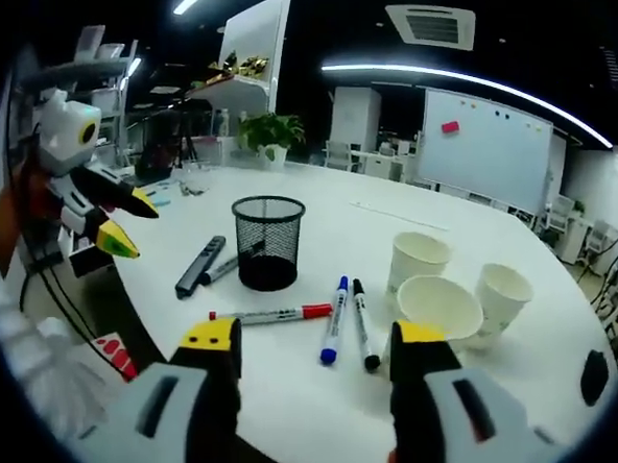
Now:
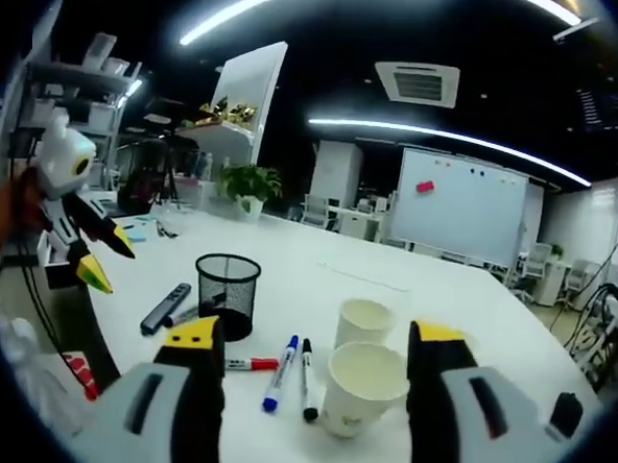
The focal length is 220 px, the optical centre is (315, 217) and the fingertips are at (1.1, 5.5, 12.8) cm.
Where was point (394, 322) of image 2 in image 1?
[449, 256]
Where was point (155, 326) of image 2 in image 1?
[191, 287]
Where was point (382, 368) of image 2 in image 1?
[452, 303]
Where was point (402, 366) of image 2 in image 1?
[470, 301]
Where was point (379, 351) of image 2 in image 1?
[445, 285]
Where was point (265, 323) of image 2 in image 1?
[311, 266]
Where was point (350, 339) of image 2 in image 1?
[411, 273]
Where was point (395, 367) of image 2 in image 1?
[464, 302]
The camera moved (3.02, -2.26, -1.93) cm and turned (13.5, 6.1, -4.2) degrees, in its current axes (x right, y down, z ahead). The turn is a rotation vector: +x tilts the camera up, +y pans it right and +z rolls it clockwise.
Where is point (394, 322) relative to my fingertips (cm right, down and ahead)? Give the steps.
In image 1: (449, 256)
Lens distortion: too large to triangulate
Estimated depth: about 22.4 cm
Right of the camera: about 9.1 cm
Down from the camera: about 12.3 cm
Offset = (right, down, depth) - fingertips = (9.1, 12.3, 22.4) - (1.1, 5.5, 12.8) = (8.0, 6.8, 9.6) cm
Between the fingers? no
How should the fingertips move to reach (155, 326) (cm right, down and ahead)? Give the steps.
In image 1: (191, 287)
Lens distortion: too large to triangulate
Estimated depth: about 20.2 cm
Right of the camera: about -20.8 cm
Down from the camera: about 14.2 cm
Offset = (right, down, depth) - fingertips = (-20.8, 14.2, 20.2) - (1.1, 5.5, 12.8) = (-21.9, 8.7, 7.4) cm
Between the fingers? no
